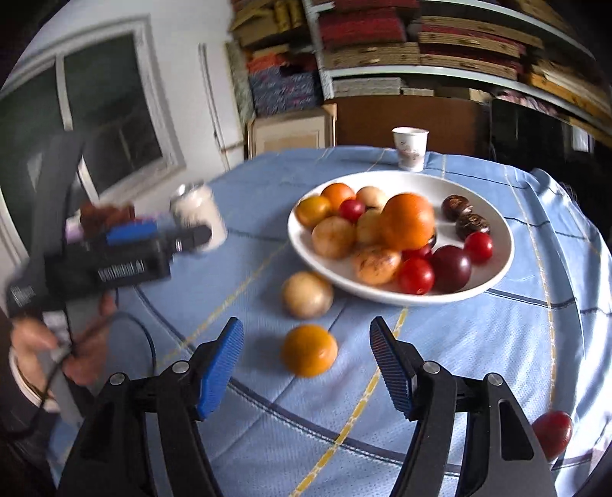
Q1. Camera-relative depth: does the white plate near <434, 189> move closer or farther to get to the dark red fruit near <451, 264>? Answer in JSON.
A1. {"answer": "closer"}

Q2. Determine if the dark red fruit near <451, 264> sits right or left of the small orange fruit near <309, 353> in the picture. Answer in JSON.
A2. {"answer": "right"}

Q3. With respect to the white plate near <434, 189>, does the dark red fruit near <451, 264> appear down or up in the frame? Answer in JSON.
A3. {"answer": "down"}

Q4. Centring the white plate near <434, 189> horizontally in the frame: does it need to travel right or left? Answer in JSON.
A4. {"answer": "left"}

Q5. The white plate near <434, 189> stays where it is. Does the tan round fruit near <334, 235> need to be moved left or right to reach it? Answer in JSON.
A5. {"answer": "right"}

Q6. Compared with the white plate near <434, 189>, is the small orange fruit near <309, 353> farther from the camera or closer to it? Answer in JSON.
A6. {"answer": "closer"}

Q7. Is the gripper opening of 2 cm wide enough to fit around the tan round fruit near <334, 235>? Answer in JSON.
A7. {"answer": false}

